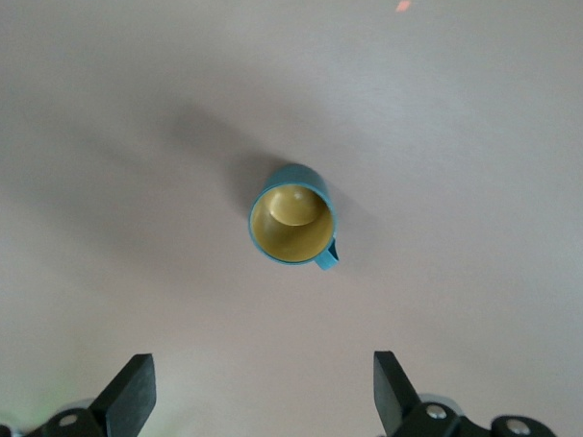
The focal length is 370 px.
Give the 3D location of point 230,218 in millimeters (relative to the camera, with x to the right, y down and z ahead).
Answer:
(-73, 0, 447)

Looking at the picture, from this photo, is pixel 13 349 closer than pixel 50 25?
No

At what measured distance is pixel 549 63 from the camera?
37.2 centimetres

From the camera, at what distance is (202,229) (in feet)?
1.487

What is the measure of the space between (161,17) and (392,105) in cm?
25.6

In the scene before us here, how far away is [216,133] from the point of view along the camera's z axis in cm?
41.4

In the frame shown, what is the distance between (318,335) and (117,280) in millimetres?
274

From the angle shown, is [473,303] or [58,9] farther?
[473,303]

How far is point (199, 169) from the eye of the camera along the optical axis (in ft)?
1.407

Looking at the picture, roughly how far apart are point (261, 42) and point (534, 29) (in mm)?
269

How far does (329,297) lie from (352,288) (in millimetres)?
31

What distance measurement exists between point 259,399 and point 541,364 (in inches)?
15.20

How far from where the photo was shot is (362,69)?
385mm

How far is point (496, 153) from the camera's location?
1.325ft

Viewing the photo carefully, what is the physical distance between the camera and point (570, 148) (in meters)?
0.398

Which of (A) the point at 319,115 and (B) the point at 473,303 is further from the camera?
(B) the point at 473,303

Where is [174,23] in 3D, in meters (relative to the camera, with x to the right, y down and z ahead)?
(-0.120, -0.200, 0.381)

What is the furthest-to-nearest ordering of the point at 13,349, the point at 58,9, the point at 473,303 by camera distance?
the point at 13,349
the point at 473,303
the point at 58,9

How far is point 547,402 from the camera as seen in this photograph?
0.506 metres

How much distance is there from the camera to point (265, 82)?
15.53 inches

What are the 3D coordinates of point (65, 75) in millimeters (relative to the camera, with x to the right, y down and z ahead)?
(-246, -157, 403)

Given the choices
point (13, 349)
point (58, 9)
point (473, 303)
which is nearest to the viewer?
point (58, 9)

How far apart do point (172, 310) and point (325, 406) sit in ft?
0.849
